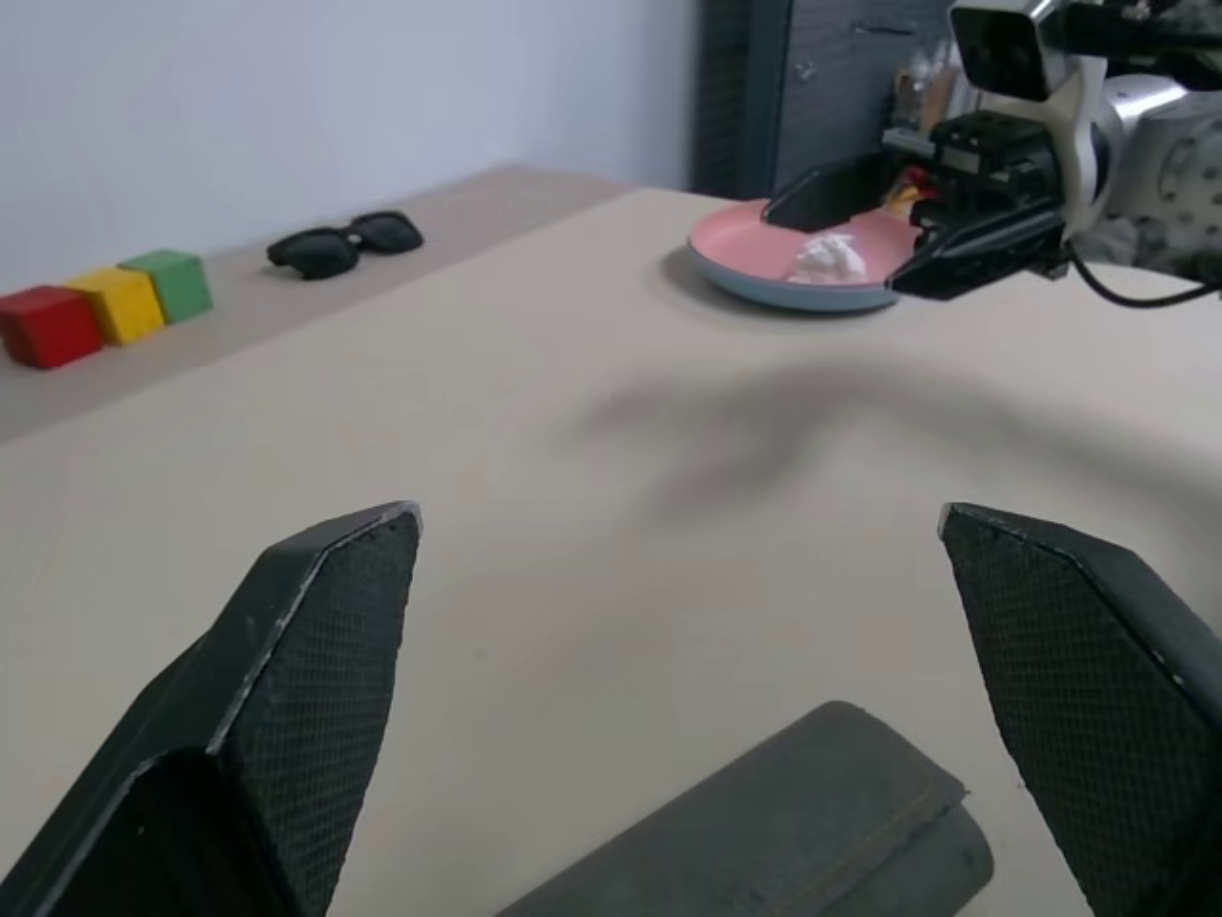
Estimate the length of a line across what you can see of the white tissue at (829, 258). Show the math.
True span ≈ 4.8 cm
Edges: (797, 258), (862, 258)
Span in the image = 862 - 797 = 65 px
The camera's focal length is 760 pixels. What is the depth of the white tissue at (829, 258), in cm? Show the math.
Distance from the camera = focal length · true span / span in the image = 760 · 4.8 / 65 = 56.1 cm
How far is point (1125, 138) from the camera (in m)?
0.303
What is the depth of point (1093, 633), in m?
0.070
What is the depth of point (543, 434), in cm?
40.4
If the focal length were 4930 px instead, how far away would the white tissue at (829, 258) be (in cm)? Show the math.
Distance from the camera = focal length · true span / span in the image = 4930 · 4.8 / 65 = 364.1 cm
